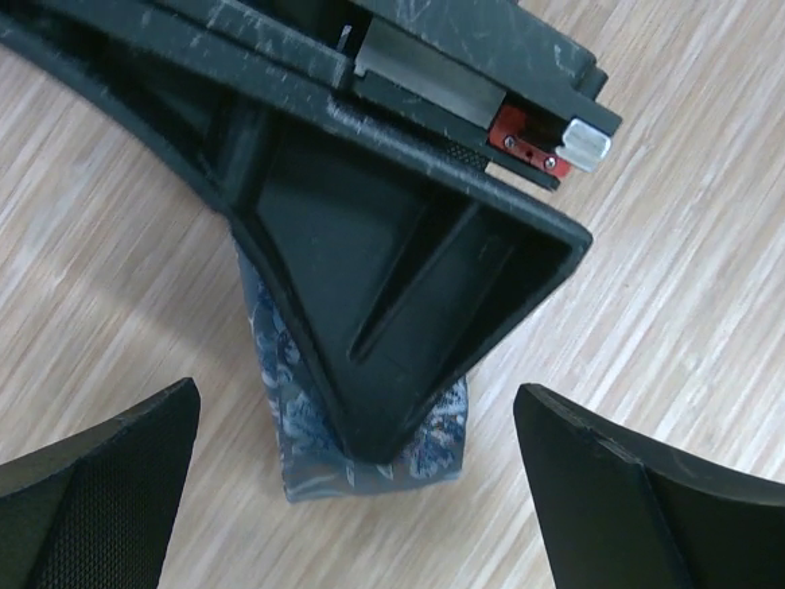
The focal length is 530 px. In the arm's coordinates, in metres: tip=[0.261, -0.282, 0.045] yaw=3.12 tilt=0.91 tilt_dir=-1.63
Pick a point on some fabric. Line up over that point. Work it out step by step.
Fabric: pixel (315, 468)
Spot straight below the gripper: (360, 391)
Error right in the image ≈ -0.013 m
Error up in the image ≈ -0.018 m
Image right, in the arm's axes = (cos(yaw), sin(yaw)) = (cos(3.12), sin(3.12)) = (-1.000, 0.022)
Image up, in the arm's axes = (-sin(yaw), cos(yaw)) = (-0.022, -1.000)
Move = error right × image right + error up × image up = -0.013 × (-1.000, 0.022) + (-0.018) × (-0.022, -1.000) = (0.013, 0.018) m
Goal = tip + move = (0.261, -0.282) + (0.013, 0.018) = (0.274, -0.264) m
Distance to move = √(0.013² + 0.018²) = 0.022 m
Already lined up (within 0.02 m)? 0.022 ≥ 0.02, so no
